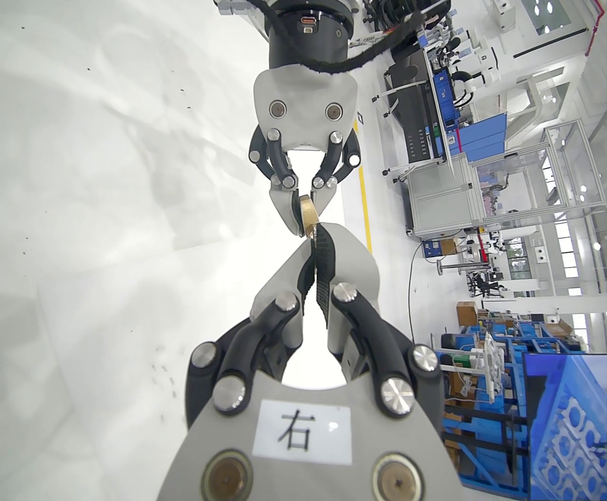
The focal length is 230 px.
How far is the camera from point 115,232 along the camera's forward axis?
21.1 cm

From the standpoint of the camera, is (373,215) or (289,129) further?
(373,215)

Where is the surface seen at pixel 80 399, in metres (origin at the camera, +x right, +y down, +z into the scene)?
(-0.195, 0.135, 0.169)

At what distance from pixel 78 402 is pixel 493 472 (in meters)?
3.186

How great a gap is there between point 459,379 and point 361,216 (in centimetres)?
209.2

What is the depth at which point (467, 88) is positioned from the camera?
3.105 m

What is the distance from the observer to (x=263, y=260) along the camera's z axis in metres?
0.338

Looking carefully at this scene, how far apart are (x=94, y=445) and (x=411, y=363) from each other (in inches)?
11.00

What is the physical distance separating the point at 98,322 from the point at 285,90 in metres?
0.255

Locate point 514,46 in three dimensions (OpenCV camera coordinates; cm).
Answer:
(483.2, -455.0, 466.5)

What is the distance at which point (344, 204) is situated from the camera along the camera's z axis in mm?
2016

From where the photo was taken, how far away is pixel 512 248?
18.162ft

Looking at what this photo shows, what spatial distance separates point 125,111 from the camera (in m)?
0.229

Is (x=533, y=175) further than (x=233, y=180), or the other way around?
(x=533, y=175)

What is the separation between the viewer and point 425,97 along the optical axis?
263.9 cm

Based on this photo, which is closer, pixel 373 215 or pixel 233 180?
pixel 233 180

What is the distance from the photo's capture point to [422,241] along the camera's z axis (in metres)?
3.637
